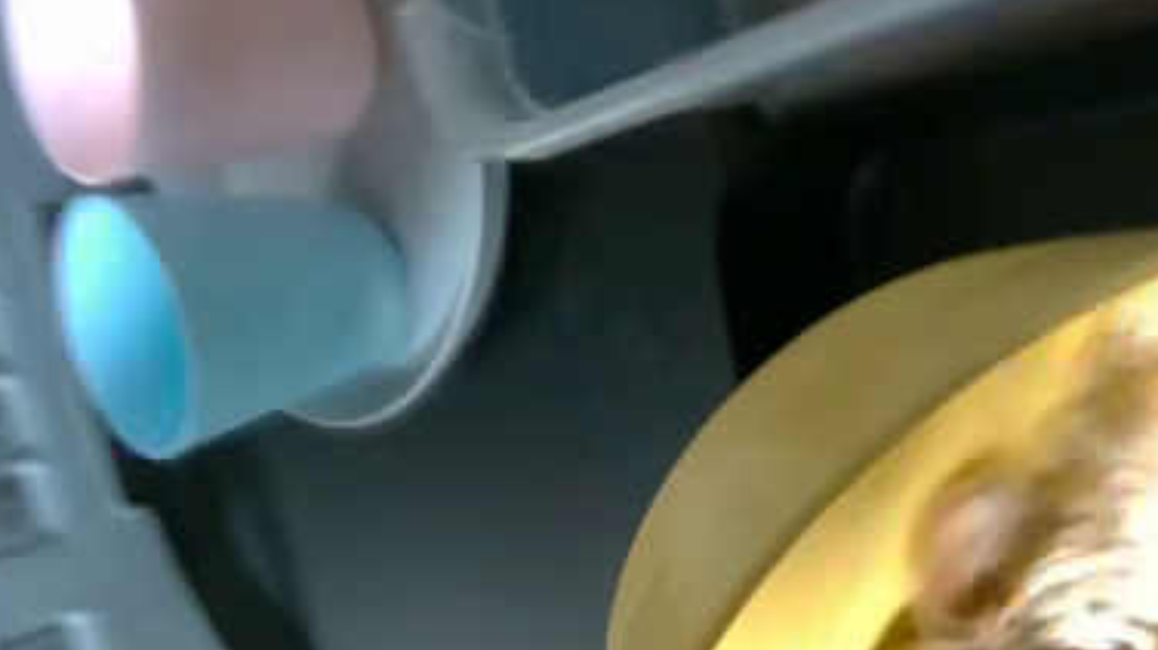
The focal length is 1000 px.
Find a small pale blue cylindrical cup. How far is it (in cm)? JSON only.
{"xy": [229, 297], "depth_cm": 27.2}
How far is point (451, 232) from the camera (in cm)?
31.3
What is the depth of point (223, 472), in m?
0.456
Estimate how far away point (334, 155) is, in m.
0.346
